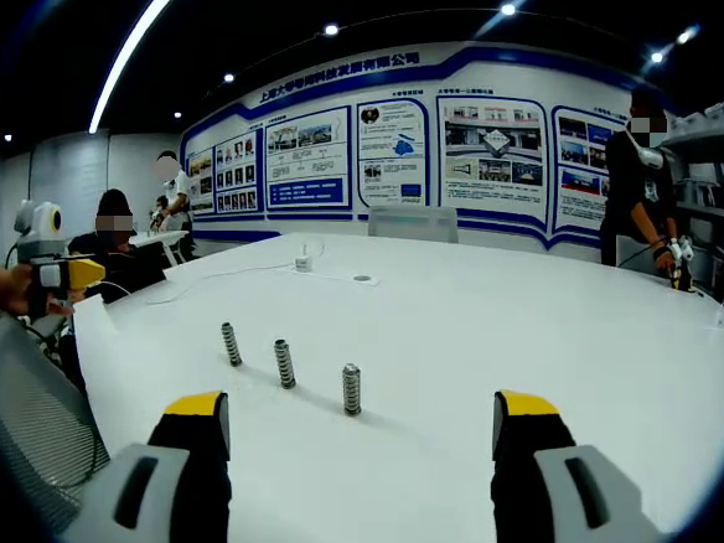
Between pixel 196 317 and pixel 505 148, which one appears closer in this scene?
pixel 196 317

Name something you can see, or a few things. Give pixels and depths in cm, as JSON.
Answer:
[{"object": "wall", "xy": [335, 91], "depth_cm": 220.2}]

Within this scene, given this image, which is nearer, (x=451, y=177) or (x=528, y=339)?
(x=528, y=339)

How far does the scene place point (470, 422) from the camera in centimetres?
20.5

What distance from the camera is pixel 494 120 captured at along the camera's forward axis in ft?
5.564

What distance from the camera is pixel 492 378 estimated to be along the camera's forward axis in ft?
0.857

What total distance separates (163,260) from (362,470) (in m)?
2.558

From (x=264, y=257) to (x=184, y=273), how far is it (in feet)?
0.951

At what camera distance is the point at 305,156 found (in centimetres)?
255.2

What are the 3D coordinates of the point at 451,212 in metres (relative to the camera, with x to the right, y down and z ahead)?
(0.433, -0.284, 1.184)

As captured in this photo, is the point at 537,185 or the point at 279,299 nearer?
the point at 279,299

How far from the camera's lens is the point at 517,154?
1698mm

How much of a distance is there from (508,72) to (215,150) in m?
3.865

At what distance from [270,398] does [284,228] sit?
289.8 centimetres

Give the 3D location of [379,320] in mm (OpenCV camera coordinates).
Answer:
(29, 80, 421)

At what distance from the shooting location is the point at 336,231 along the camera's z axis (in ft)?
8.722

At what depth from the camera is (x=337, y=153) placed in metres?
2.390

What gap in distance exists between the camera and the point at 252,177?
116.82 inches
